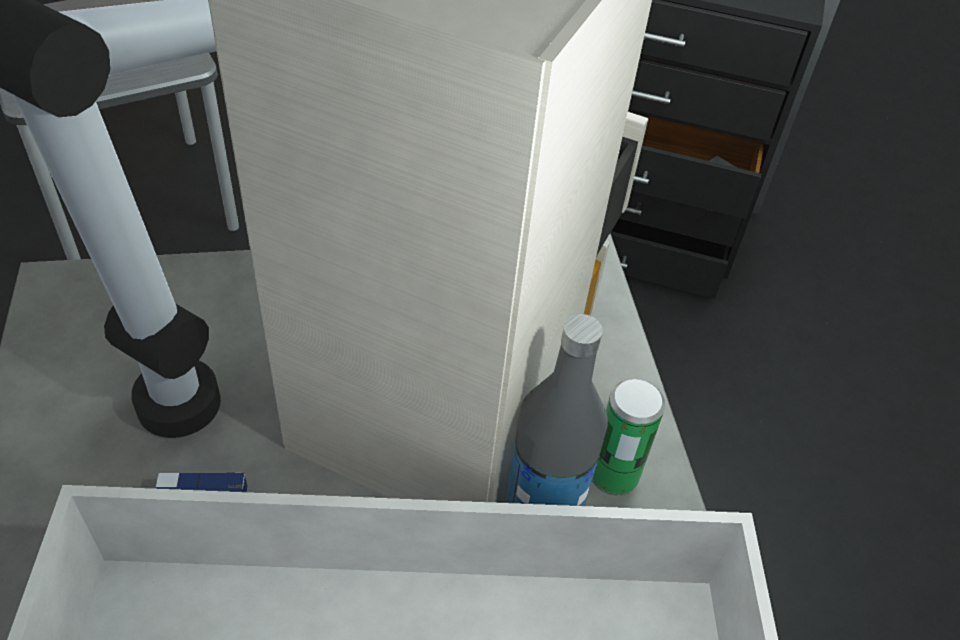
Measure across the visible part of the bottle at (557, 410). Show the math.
True size ≈ 7.3 cm
Edge pixels: (521, 404), (606, 418)
Size in pixels = √((606 - 521)² + (418 - 404)²) = 86 px
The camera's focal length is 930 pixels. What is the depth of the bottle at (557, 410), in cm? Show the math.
Depth = focal length × true size / size in pixels = 930 × 7.3 / 86 = 78.9 cm
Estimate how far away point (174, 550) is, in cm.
86.0
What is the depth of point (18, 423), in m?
0.975
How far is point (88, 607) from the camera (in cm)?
84.2
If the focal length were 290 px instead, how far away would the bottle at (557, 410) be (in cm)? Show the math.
Depth = focal length × true size / size in pixels = 290 × 7.3 / 86 = 24.6 cm
